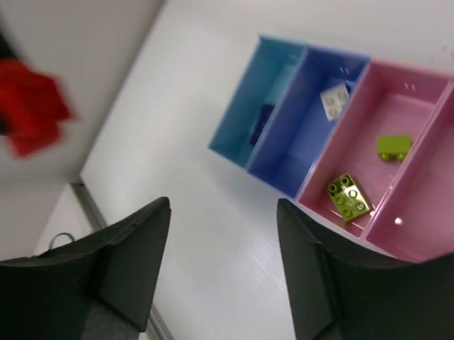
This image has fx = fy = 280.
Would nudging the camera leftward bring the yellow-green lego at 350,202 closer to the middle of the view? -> No.
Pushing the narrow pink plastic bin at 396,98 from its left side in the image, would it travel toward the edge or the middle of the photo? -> The edge.
